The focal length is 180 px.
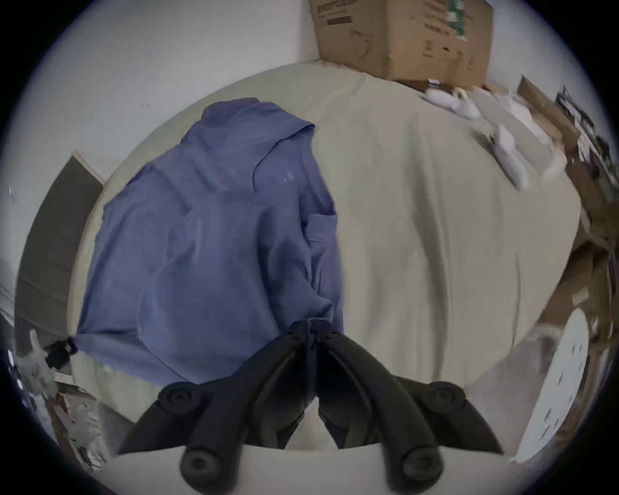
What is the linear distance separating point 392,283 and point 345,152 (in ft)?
0.54

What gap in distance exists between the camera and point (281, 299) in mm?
140

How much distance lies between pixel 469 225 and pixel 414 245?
7.1 cm

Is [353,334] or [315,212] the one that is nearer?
[353,334]

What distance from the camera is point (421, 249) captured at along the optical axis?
137 mm

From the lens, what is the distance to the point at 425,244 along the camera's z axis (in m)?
0.14

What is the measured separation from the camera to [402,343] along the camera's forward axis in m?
0.11

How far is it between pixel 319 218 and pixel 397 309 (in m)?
0.10

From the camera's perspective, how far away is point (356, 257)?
5.78 inches

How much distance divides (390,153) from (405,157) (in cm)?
1.8

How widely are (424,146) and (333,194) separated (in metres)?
0.15

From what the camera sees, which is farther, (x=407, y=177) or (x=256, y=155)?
(x=256, y=155)

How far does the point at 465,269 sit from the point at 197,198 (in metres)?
0.30

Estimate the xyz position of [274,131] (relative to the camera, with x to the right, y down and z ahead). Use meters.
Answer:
(-0.050, -0.167, 0.227)

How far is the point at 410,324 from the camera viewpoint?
11.5cm

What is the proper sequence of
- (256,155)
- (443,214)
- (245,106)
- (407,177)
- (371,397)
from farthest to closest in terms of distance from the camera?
(245,106) → (256,155) → (407,177) → (443,214) → (371,397)

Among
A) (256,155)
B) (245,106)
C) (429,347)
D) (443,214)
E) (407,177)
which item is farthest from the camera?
(245,106)

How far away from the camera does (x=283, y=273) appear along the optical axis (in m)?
0.15

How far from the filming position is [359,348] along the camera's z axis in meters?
0.07

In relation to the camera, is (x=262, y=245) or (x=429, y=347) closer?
(x=429, y=347)

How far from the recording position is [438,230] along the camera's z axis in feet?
0.46

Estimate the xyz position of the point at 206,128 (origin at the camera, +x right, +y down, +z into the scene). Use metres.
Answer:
(-0.192, -0.223, 0.260)

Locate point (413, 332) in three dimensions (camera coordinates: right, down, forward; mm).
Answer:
(77, 62, 112)
